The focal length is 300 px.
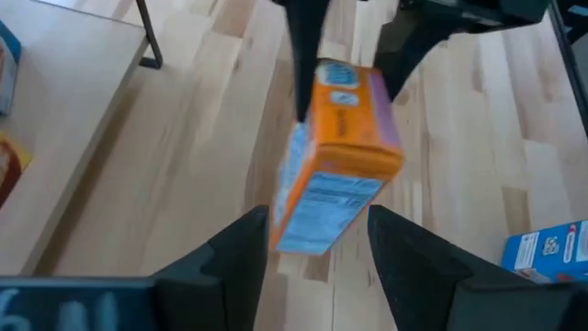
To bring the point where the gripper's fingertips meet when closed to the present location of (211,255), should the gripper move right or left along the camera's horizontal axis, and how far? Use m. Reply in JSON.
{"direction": "left", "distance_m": 0.029}

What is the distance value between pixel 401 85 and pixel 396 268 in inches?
4.92

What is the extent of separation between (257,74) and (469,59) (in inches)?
11.47

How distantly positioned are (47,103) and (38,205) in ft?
0.275

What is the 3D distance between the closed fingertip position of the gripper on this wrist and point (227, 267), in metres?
0.054

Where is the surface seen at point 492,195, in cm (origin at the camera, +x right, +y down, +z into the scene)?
(21.2, 2.9, 31.9)

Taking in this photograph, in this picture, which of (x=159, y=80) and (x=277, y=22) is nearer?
(x=159, y=80)

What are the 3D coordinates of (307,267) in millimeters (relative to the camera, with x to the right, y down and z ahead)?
(10, 86, 258)

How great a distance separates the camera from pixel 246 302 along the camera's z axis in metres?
0.074

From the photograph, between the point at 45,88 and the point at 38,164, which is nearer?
the point at 38,164

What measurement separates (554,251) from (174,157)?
332 mm

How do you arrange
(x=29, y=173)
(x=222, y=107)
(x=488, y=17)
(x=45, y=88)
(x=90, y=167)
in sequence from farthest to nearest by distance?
1. (x=222, y=107)
2. (x=90, y=167)
3. (x=45, y=88)
4. (x=29, y=173)
5. (x=488, y=17)

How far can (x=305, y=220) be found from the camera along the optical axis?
0.178 metres

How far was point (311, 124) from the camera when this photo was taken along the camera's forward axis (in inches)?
5.91

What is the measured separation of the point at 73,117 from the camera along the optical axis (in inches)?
9.06

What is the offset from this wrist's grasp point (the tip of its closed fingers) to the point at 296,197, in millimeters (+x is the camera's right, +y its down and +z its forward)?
(-10, -3, 53)

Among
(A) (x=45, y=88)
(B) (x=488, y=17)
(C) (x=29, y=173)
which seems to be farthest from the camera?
(A) (x=45, y=88)

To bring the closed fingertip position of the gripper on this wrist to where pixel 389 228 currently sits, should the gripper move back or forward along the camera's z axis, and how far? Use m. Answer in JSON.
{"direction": "back", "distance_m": 0.021}

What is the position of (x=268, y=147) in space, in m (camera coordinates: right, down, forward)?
(-0.027, -0.021, 0.299)

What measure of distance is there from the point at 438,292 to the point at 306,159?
92mm

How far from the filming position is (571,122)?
1.257 ft

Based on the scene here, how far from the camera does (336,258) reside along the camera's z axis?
0.869 feet

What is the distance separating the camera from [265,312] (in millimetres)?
238

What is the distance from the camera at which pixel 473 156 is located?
0.335 metres

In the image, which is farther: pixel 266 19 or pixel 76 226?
pixel 266 19

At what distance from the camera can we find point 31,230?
0.638ft

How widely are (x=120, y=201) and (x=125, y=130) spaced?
0.234 feet
